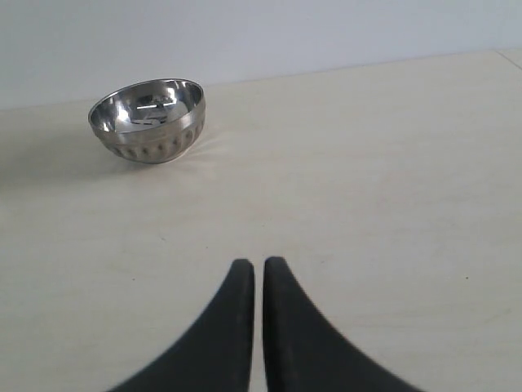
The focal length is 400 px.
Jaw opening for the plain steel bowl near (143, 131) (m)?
0.120 m or so.
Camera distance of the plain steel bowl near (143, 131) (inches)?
16.6 in from the camera.
